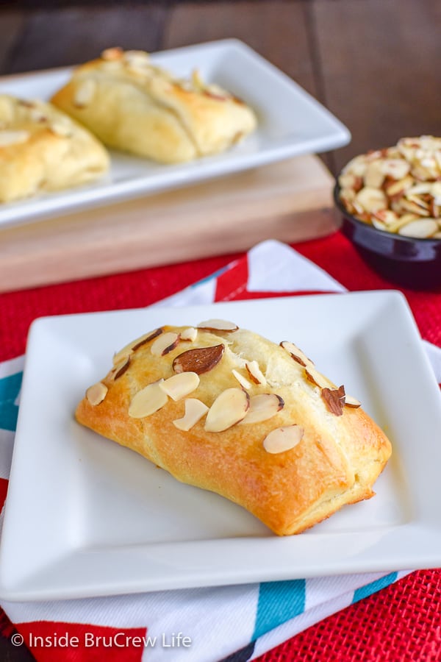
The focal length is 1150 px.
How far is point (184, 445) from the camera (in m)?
0.385
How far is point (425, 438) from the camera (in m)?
0.393
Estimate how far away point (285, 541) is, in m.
0.361
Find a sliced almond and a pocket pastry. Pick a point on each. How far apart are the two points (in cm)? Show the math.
Sliced almond: pixel (198, 359), depth ≈ 40.0 cm
Pocket pastry: pixel (239, 421), depth ≈ 37.9 cm
Gap in the image plane ≈ 2.4 cm
Depth gap = 40.0 − 37.9 = 2.1 cm
Total distance = √(gap in the image plane² + depth gap²) = √(2.4² + 2.1²) = 3.2 cm
